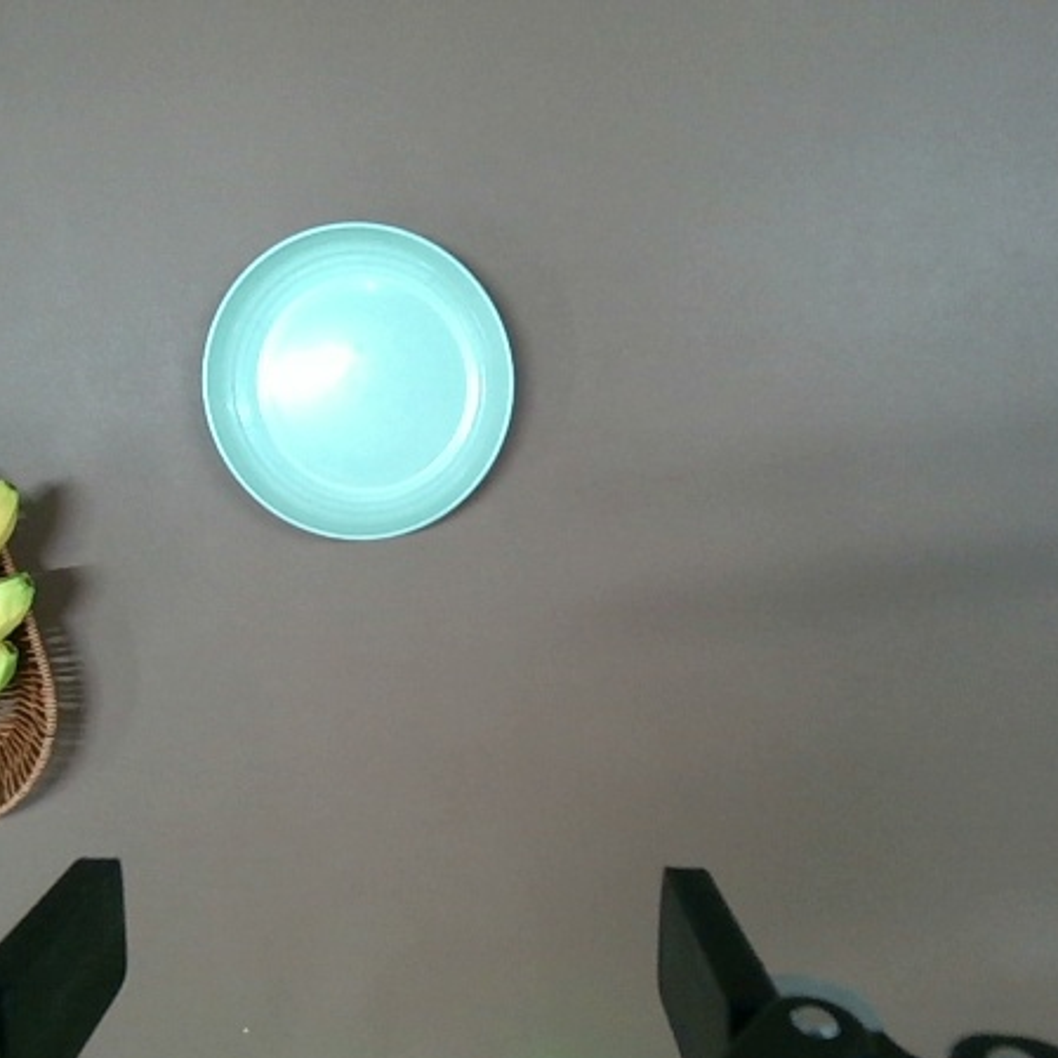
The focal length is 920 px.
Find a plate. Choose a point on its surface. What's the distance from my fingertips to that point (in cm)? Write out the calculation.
Where the fingertips would meet: pixel (393, 921), depth ≈ 16.4 cm
Plate: pixel (356, 364), depth ≈ 59.5 cm
Forward = object depth − fingertip depth = 59.5 − 16.4 = 43.1 cm
Right of the fingertips ≈ -5.0 cm
Down from the fingertips ≈ -20.0 cm
Distance = √(forward² + right² + down²) = √(43.1² + (-5.0)² + (-20.0)²) = 47.8 cm
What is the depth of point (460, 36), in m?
0.56
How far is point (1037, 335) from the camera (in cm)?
59.1
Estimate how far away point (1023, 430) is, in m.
0.60
